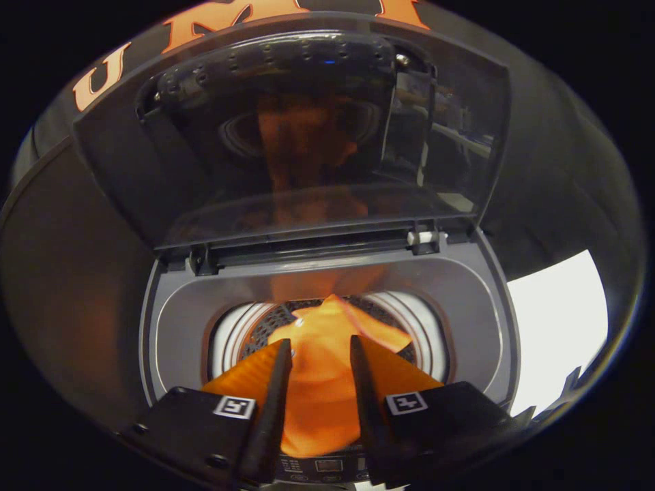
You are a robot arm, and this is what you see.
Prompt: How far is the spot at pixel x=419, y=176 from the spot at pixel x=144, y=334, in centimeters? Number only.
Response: 38.5

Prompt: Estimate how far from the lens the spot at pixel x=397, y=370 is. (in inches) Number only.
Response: 3.8

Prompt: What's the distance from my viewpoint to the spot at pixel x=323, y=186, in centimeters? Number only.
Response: 20.9

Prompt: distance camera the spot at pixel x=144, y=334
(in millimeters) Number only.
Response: 174

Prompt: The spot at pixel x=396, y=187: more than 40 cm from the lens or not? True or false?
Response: false

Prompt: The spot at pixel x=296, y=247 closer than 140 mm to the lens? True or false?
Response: false

